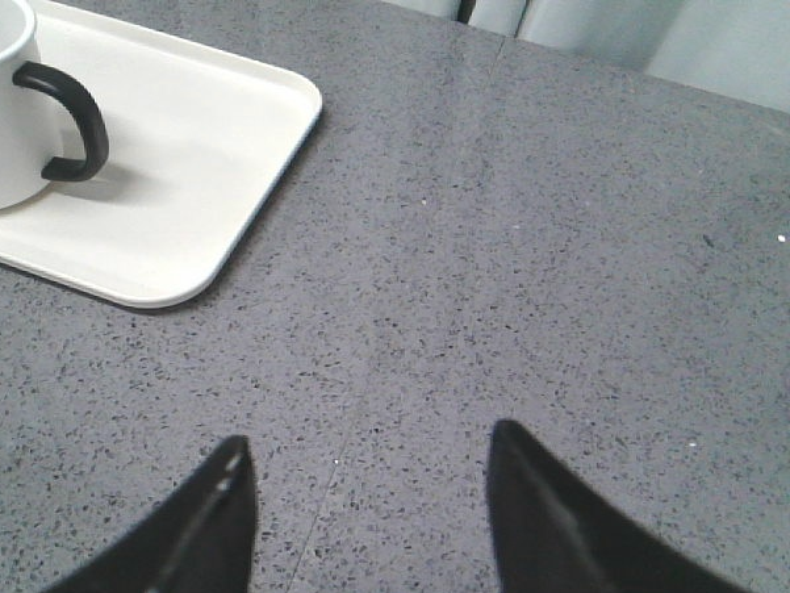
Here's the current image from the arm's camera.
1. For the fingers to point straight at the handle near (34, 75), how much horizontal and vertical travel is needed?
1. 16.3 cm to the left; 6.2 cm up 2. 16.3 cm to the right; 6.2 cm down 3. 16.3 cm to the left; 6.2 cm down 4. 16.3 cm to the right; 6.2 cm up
1
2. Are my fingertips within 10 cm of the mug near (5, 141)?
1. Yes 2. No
2
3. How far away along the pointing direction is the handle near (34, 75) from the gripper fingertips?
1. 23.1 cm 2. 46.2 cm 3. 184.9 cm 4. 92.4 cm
1
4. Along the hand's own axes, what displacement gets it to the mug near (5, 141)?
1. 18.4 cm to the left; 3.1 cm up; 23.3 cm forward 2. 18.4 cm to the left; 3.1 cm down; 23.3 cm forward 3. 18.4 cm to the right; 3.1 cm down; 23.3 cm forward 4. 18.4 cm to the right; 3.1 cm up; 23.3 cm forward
1
